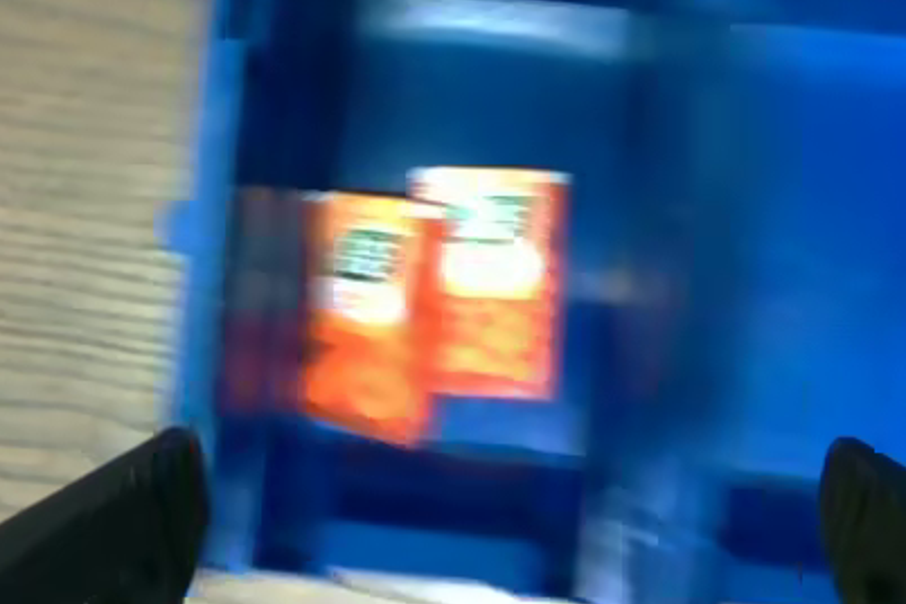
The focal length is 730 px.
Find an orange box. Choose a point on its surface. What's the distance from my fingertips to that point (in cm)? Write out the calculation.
Where the fingertips would meet: at (499, 482), depth ~ 9.6 cm
Orange box: at (501, 258), depth ~ 18.6 cm
Forward = object depth - fingertip depth = 18.6 - 9.6 = 9.0 cm
Right of the fingertips ~ 0.1 cm
Down from the fingertips ~ -2.4 cm
Distance = sqrt(forward**2 + right**2 + down**2) = sqrt(9.0**2 + 0.1**2 + (-2.4)**2) = 9.3 cm
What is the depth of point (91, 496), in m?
0.078
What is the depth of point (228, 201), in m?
0.136
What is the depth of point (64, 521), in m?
0.073
